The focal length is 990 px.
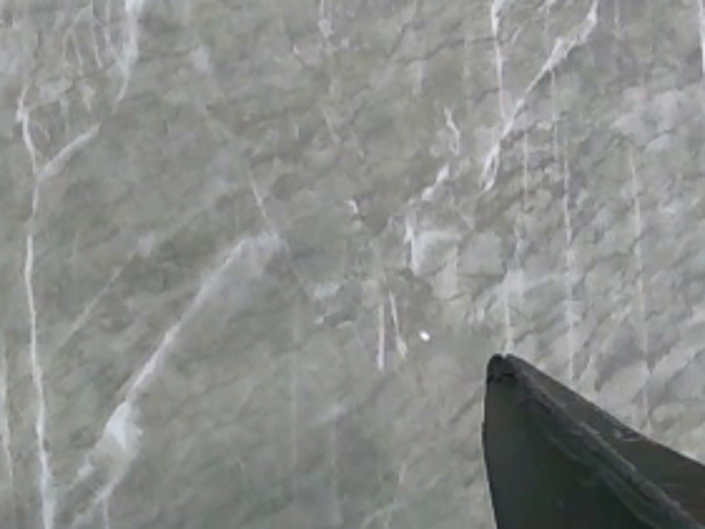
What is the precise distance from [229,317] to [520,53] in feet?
0.562

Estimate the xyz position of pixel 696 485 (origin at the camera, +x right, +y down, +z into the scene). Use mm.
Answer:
(33, 21, 97)

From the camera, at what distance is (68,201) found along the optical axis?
0.343 metres

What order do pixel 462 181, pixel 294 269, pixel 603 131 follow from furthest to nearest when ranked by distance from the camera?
pixel 603 131
pixel 462 181
pixel 294 269

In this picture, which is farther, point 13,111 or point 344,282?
point 344,282

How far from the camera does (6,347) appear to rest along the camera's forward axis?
0.327 m

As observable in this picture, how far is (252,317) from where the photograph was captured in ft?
1.180

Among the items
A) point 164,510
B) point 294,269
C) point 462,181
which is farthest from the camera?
point 462,181

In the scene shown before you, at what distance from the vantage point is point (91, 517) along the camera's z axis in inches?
12.89

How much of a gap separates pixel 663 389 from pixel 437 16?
181 mm

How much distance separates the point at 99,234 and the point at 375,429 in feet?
0.409

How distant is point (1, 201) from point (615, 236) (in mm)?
249

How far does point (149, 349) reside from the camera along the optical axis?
344mm

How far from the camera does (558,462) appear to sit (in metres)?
0.113

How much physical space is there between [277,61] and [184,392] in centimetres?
13.3

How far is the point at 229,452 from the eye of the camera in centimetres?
34.8

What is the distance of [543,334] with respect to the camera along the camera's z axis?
401 millimetres

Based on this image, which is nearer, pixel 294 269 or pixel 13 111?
pixel 13 111

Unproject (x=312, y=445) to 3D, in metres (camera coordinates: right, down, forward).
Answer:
(-0.015, 0.066, 0.359)

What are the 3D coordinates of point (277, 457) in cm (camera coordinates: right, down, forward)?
(-2.8, 7.0, 35.4)

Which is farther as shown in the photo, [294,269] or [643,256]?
[643,256]

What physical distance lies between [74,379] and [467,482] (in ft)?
0.502

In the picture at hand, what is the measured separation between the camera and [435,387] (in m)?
0.381
